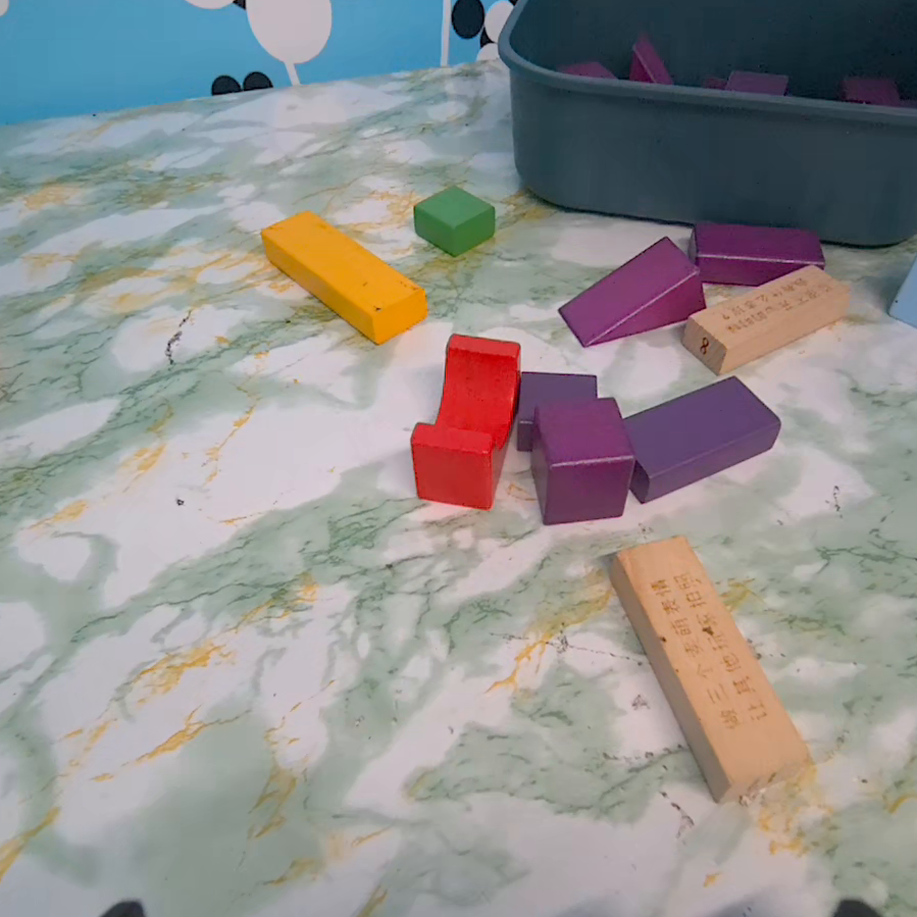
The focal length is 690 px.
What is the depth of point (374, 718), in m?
0.207
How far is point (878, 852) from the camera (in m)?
0.184
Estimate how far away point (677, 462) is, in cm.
24.9
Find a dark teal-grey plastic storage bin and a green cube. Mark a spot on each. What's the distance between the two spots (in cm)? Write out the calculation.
Dark teal-grey plastic storage bin: at (682, 150), depth: about 32.9 cm
Green cube: at (452, 218), depth: about 34.4 cm
Offset in the image plane: about 11.3 cm
Depth offset = 34.4 - 32.9 = 1.5 cm
Straight-line distance = sqrt(offset in the image plane^2 + depth offset^2) = sqrt(11.3^2 + 1.5^2) = 11.4 cm
